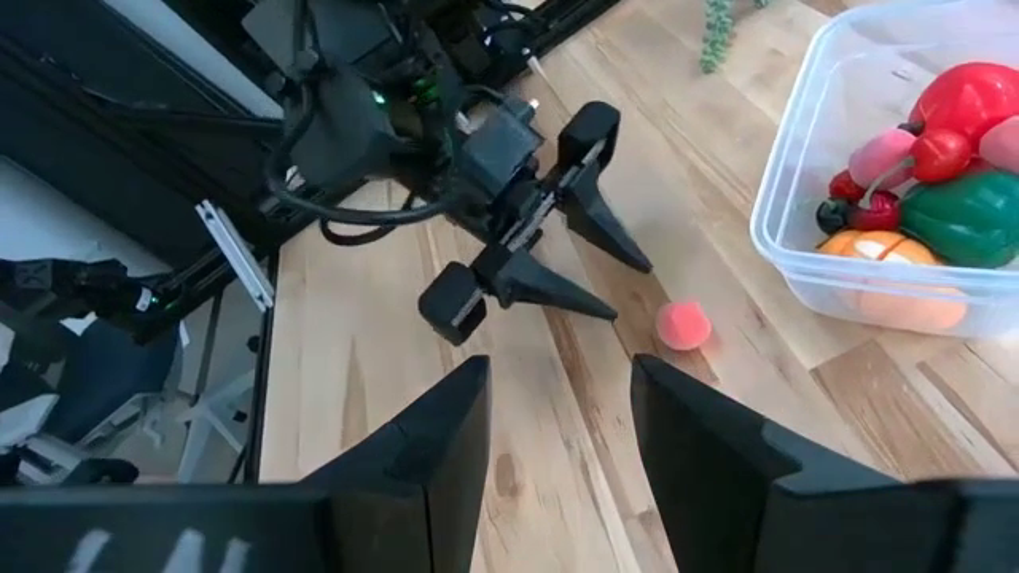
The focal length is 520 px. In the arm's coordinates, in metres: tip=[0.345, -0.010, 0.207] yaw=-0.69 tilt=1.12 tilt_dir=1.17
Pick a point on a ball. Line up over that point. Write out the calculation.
Ball: pixel (685, 325)
Going straight down, the gripper lands at: (766, 563)
Gap right in the image ≈ -0.008 m
Gap up in the image ≈ 0.129 m
Image right, in the arm's axes = (cos(yaw), sin(yaw)) = (cos(-0.69), sin(-0.69)) = (0.771, -0.637)
Image up, in the arm's axes = (-sin(yaw), cos(yaw)) = (0.637, 0.771)
Move = gap right × image right + gap up × image up = -0.008 × (0.771, -0.637) + 0.129 × (0.637, 0.771) = (0.076, 0.105) m
New position = tip + move = (0.345, -0.010) + (0.076, 0.105) = (0.421, 0.095) m
Distance to move = √(0.076² + 0.105²) = 0.130 m
Lined up already (within 0.02 m)? 0.130 ≥ 0.02, so no
